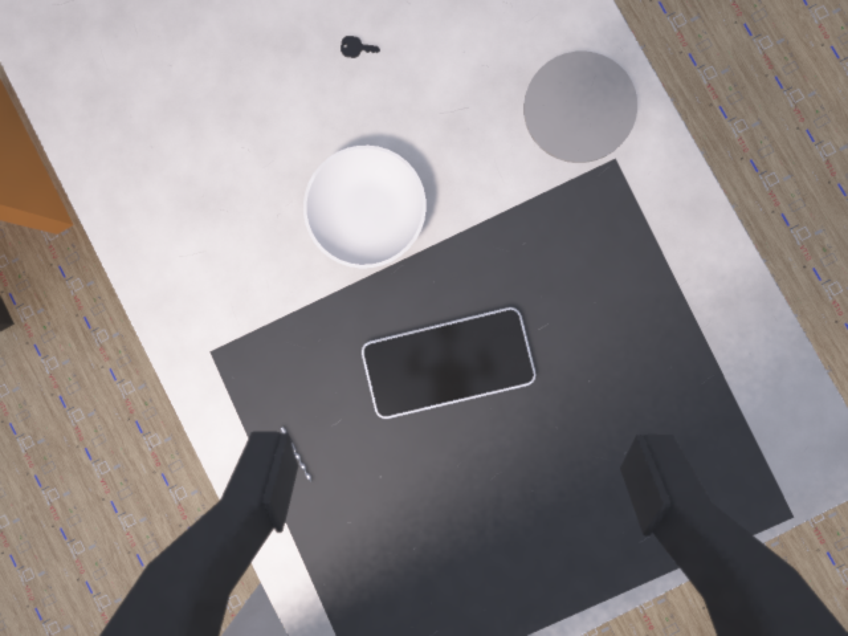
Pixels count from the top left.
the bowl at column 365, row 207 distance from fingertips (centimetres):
34.5
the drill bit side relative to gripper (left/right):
left
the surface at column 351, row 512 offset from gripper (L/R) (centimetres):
left: 7.8
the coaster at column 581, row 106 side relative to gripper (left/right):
right
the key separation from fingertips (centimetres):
43.6
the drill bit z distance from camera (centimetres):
43.5
